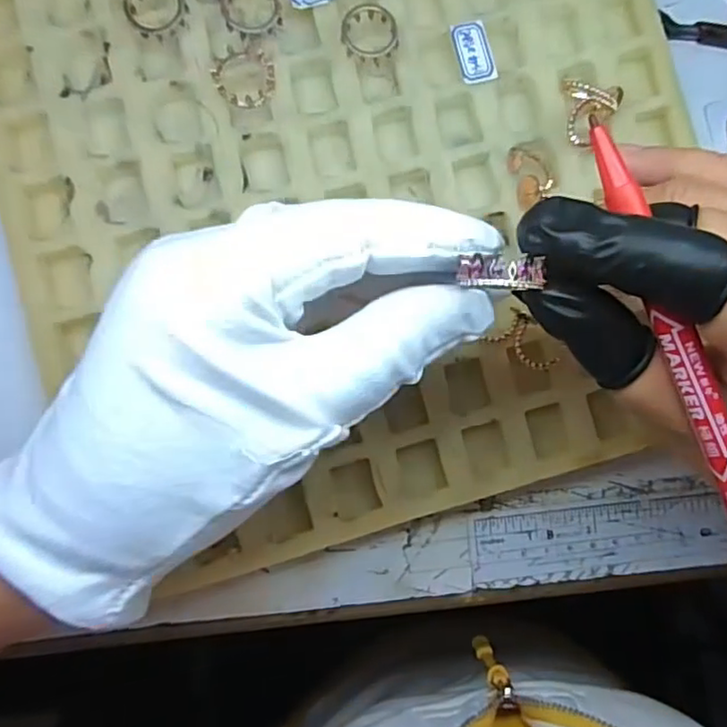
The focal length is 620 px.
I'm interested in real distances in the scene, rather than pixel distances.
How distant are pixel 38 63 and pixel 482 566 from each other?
0.826 feet

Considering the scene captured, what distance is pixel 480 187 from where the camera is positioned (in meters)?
0.249

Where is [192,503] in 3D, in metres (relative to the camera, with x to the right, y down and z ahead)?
(-0.036, 0.031, 0.146)

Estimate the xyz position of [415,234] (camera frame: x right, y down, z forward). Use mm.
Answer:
(15, -32, 153)

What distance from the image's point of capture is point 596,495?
0.815 ft

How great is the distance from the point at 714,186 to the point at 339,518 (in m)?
0.167

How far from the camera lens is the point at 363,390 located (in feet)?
0.508

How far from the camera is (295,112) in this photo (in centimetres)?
24.9

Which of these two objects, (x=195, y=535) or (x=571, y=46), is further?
(x=571, y=46)

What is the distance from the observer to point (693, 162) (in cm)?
17.1

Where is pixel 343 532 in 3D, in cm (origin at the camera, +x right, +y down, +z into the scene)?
(-0.5, 6.2, 23.2)

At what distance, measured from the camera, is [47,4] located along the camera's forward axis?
0.251 meters

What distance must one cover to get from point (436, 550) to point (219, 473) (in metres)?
0.129

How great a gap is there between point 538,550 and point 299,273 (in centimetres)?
16.4

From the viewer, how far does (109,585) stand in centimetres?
15.4

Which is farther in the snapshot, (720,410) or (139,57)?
(139,57)

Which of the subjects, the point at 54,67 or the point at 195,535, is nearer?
the point at 195,535

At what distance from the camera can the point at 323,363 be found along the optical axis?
0.491 ft

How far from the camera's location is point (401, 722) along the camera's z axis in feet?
0.822

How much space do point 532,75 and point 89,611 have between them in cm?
23.6

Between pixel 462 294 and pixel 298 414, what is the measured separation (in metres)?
0.051
